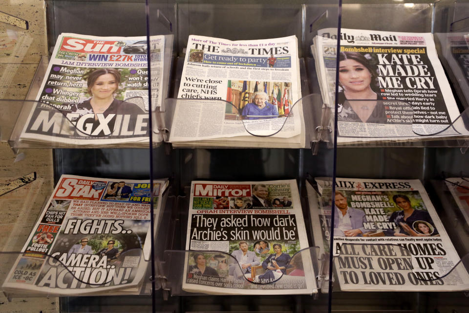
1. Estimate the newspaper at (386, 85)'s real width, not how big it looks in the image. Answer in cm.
27.1
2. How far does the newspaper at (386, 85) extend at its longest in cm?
40.0
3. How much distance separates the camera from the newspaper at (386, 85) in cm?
102.6
